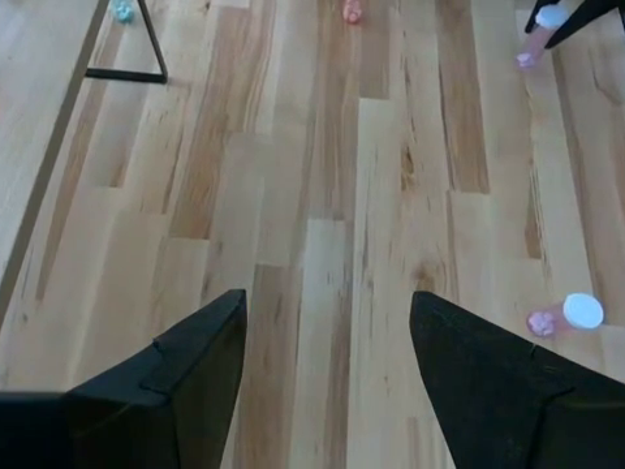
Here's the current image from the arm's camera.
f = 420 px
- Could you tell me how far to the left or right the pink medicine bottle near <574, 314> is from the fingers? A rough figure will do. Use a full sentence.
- The side offset from the fingertips to the pink medicine bottle near <574, 314> works out to 197 mm right.
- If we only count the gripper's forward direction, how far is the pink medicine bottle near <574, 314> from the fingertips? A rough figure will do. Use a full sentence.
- Looking down the gripper's axis, the fingertips are behind the pink medicine bottle near <574, 314> by 180 mm.
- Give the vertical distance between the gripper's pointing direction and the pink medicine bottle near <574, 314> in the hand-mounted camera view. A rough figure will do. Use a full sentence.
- In the tool frame, the up-or-down offset from the tool line to the pink medicine bottle near <574, 314> is 106 mm down.
